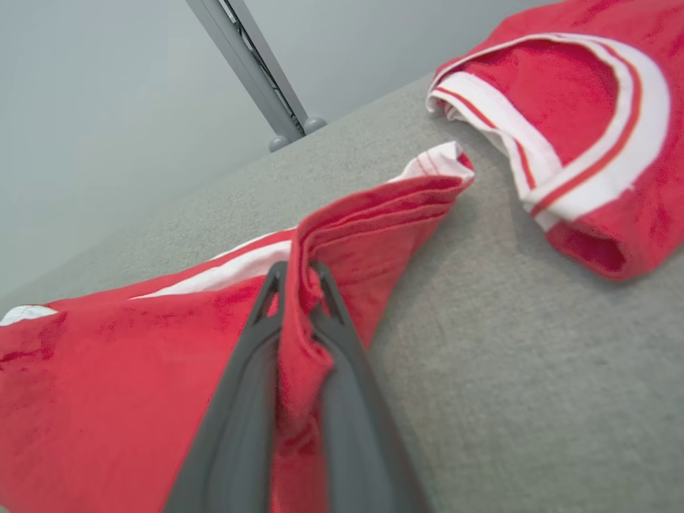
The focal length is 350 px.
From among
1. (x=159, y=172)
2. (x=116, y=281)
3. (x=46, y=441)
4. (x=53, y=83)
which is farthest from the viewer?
(x=159, y=172)

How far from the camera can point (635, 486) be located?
9.8cm

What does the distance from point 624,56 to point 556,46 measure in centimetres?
3.6

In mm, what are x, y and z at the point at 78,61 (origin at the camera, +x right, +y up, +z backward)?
(-390, 290, -461)

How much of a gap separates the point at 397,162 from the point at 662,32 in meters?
0.130

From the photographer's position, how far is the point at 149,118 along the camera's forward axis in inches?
21.26

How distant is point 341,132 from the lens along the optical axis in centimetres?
28.7

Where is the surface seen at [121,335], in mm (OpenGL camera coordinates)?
(-122, -44, -180)

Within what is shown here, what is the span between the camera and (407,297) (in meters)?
0.158

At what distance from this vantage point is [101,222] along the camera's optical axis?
0.693m

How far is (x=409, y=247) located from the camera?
148 mm

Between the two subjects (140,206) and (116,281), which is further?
(140,206)

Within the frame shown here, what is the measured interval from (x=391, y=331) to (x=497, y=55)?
6.61 inches

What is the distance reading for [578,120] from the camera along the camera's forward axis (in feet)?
0.505

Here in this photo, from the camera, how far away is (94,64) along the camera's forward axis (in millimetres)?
468

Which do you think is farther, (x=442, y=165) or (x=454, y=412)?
(x=442, y=165)

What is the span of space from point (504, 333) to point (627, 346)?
1.39 inches

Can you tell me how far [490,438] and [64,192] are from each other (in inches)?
31.76

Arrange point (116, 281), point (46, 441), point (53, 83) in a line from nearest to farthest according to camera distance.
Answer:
point (46, 441) → point (116, 281) → point (53, 83)

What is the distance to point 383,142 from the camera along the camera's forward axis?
0.798 ft

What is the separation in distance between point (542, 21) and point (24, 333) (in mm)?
351

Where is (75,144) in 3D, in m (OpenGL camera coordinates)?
(-0.469, 0.199, -0.555)

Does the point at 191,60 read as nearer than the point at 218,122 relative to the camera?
Yes
